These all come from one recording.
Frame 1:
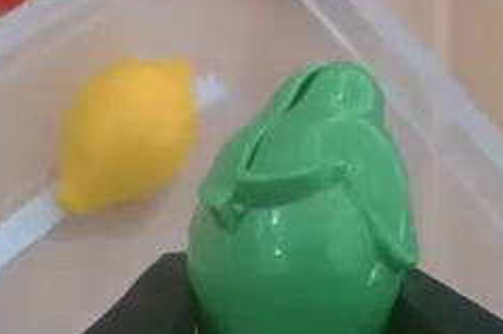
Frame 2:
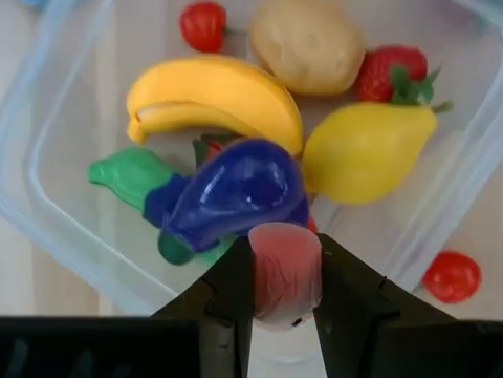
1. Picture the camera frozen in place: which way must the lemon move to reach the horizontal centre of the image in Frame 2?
left
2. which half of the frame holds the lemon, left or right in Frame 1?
left
